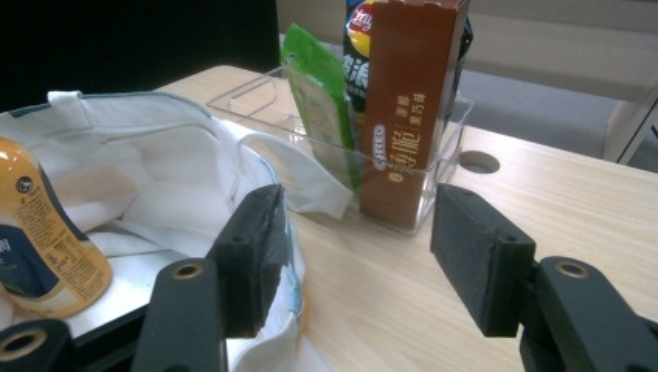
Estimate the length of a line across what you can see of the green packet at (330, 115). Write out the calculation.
Physical size: about 15.5 cm
Edge pixels: (299, 27), (356, 190)
Apparent size = sqrt((356 - 299)^2 + (190 - 27)^2) = 173 px
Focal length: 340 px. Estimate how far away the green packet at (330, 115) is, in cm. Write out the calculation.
Distance = focal length * physical size / apparent size = 340 * 15.5 / 173 = 30.5 cm
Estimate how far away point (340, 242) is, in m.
0.313
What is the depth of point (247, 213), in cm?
7.7
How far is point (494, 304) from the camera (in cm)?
7.3
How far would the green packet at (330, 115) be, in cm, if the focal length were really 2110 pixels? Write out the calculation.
Distance = focal length * physical size / apparent size = 2110 * 15.5 / 173 = 189.0 cm
